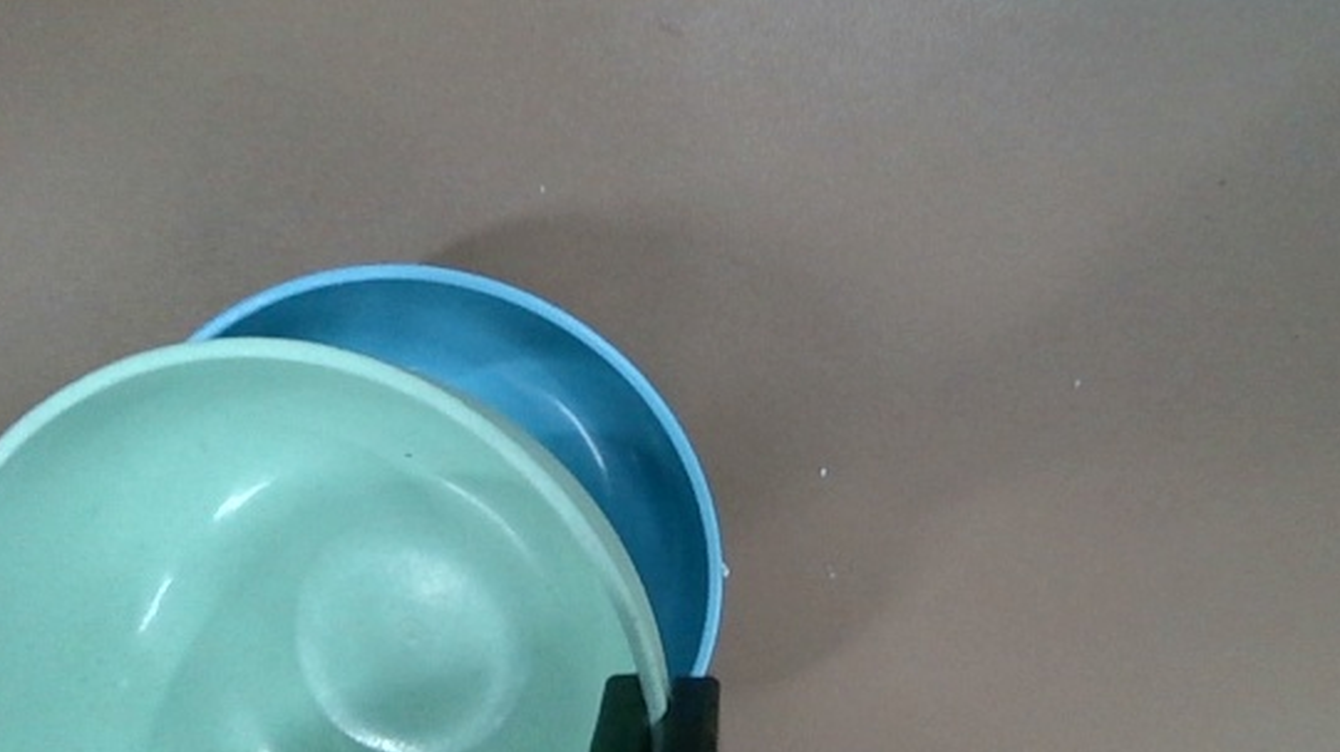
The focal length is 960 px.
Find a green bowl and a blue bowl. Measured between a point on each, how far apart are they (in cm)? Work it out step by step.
Green bowl: at (251, 636), depth ≈ 19.4 cm
Blue bowl: at (586, 440), depth ≈ 23.4 cm
Offset across the image ≈ 7.3 cm
Depth offset = 23.4 − 19.4 = 4.0 cm
Distance = √(offset across the image² + depth offset²) = √(7.3² + 4.0²) = 8.3 cm
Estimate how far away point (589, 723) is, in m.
0.187
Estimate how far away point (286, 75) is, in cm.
23.1
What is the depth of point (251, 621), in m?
0.194
